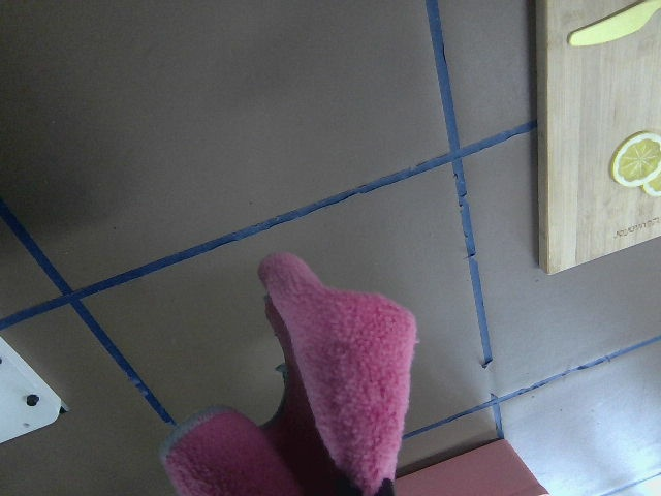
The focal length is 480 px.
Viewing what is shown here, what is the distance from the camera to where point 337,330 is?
14.5 cm

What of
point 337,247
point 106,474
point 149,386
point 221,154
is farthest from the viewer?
point 106,474

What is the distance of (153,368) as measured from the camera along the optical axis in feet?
1.71

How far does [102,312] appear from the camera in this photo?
0.47m

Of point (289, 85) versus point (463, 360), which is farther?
point (463, 360)

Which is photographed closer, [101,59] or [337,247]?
[101,59]

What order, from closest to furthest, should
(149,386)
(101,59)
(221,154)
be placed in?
(101,59)
(221,154)
(149,386)

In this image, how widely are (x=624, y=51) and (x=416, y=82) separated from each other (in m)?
0.19

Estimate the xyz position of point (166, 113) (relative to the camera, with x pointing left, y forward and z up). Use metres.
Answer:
(0.134, 0.391, 0.112)

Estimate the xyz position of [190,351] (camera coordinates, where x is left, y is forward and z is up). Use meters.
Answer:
(0.152, 0.519, -0.109)

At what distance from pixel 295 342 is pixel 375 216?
33.9cm

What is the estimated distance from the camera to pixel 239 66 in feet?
1.26

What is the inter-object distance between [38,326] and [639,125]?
621 mm

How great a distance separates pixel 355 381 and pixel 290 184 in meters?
0.33

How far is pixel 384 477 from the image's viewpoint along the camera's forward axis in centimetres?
13.4

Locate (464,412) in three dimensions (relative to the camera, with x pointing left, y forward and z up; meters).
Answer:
(-0.188, 0.680, -0.229)

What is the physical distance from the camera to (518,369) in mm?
657

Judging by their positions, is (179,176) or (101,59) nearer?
(101,59)

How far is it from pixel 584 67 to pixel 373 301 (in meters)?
0.40

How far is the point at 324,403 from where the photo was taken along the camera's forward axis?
0.14 m

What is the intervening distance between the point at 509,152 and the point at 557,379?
0.38 m

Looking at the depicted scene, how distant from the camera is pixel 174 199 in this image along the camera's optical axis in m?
0.43

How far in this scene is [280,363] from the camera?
1.825ft
